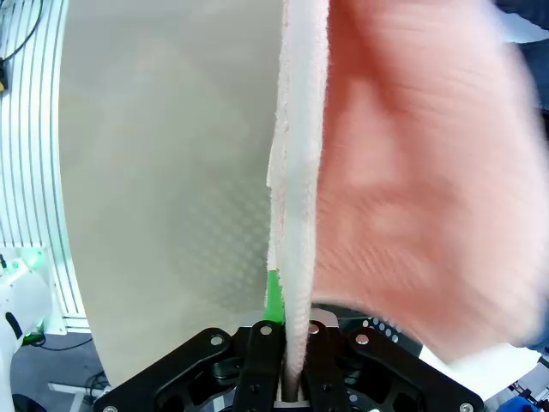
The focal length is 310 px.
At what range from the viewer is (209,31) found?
43.0 centimetres

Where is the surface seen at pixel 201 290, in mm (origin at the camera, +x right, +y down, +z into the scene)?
(-134, 141, 536)

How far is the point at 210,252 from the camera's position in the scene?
52.2cm

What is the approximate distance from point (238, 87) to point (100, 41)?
24.8 centimetres

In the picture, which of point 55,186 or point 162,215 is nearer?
point 162,215

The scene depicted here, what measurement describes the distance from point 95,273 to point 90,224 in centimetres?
9.1

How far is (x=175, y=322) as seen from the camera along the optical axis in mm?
540

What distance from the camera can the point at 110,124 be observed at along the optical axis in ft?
1.421

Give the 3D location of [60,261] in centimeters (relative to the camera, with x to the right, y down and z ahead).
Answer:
(-49.6, 11.4, 59.0)

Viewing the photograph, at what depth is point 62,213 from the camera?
0.568 m

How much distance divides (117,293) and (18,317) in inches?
9.94

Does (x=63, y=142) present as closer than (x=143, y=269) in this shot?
Yes

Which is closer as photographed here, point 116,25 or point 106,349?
point 116,25

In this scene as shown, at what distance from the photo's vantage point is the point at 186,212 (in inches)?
19.52

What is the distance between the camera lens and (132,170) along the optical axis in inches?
18.09

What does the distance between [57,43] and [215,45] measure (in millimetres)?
388

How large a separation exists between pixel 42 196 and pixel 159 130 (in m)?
0.356

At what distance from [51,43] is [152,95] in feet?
1.123

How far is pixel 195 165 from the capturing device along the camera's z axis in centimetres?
48.0

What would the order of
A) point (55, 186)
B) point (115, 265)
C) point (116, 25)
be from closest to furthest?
point (116, 25) → point (115, 265) → point (55, 186)

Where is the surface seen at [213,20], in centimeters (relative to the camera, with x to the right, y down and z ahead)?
(-10.0, -30.7, 42.6)

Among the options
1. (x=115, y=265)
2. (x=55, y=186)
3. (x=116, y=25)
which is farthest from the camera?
(x=55, y=186)

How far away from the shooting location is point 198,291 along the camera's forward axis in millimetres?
535
